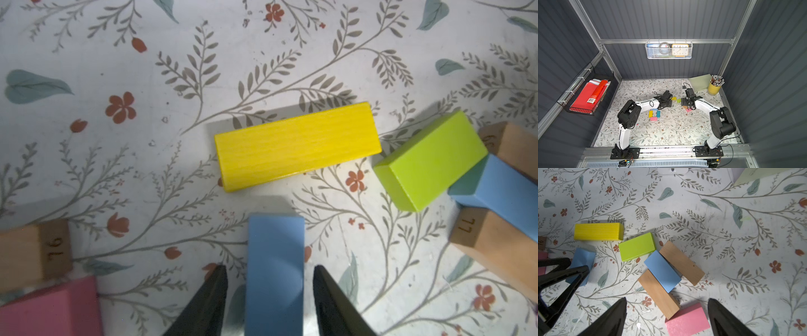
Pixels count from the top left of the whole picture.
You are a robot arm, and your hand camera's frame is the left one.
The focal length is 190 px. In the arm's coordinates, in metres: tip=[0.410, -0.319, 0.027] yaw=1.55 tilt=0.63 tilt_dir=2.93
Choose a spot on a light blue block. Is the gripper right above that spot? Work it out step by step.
Light blue block: pixel (275, 276)
Going straight down, the gripper lands at: (268, 274)
Offset right in the picture: about 0.003 m
Offset up in the picture: about 0.000 m
Picture right, in the arm's axes = (cos(yaw), sin(yaw)) = (cos(1.55), sin(1.55)) = (0.021, 1.000)
Picture up, in the arm's axes = (-sin(yaw), cos(yaw)) = (-1.000, 0.021)
Move = offset right * picture right + offset up * picture up = 0.003 * (0.021, 1.000) + 0.000 * (-1.000, 0.021) = (0.000, 0.003) m
New position = tip + move = (0.410, -0.319) + (0.000, 0.003) = (0.410, -0.316) m
Length of the move = sqrt(0.000^2 + 0.003^2) = 0.003 m
Lined up (within 0.02 m)? 0.003 < 0.02, so yes
